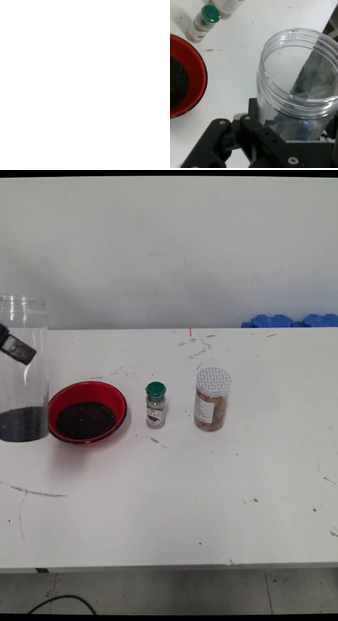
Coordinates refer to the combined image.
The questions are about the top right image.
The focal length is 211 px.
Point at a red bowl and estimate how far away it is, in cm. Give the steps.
Pixel: (194, 66)
Opposite edges: (174, 35), (174, 117)
Span in pixels = 117 - 35 = 82 px
Physical span ~ 14.9 cm
Depth = focal length * physical span / span in pixels = 211 * 14.9 / 82 = 38.3 cm
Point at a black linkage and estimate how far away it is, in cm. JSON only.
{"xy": [258, 140], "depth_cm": 11.3}
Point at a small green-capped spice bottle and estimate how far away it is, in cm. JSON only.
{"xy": [203, 21], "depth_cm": 40.0}
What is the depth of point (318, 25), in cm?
72.6
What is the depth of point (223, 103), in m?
0.48
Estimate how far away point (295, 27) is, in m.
0.67
